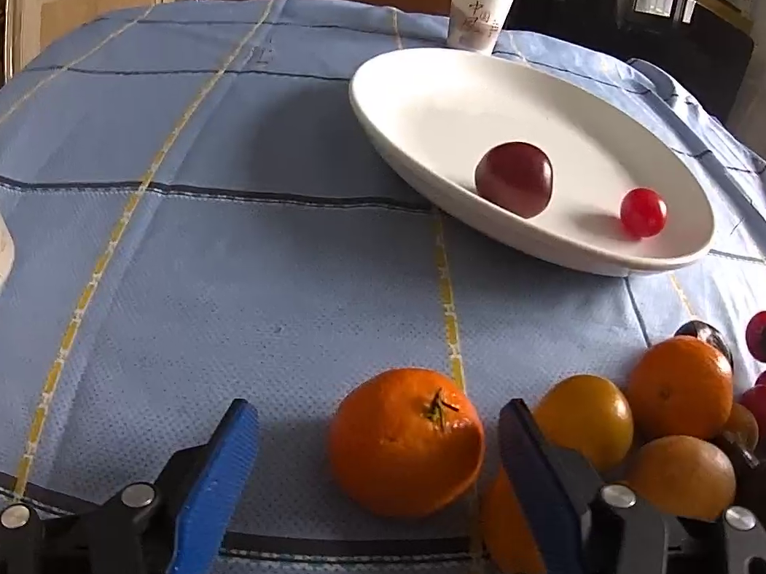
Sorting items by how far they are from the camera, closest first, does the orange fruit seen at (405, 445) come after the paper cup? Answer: no
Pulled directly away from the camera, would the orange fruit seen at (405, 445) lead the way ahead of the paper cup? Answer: no
